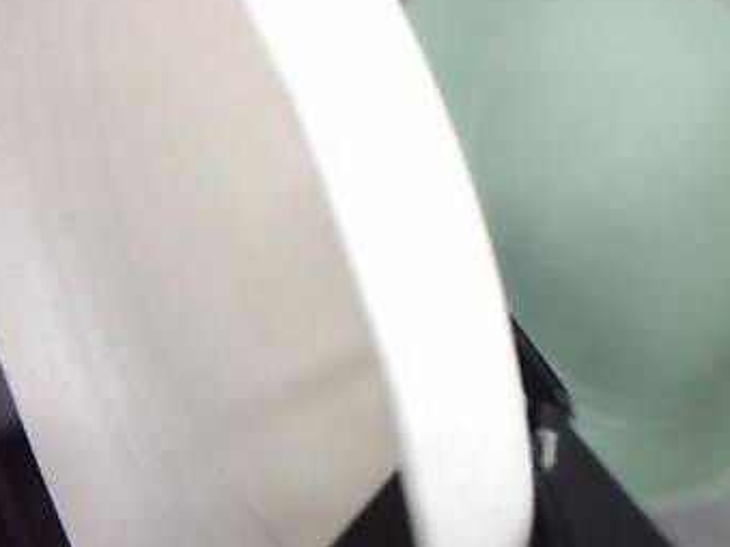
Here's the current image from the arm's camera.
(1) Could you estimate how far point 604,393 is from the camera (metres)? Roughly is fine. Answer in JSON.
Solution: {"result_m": 0.32}
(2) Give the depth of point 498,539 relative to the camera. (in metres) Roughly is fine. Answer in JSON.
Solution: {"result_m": 0.09}
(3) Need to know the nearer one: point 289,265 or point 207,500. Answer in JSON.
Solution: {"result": "point 289,265"}
